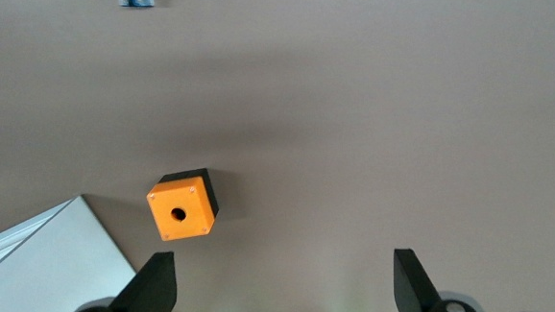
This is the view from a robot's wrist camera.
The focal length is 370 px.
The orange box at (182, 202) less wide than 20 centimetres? yes
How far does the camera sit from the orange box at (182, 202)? Around 523 millimetres.
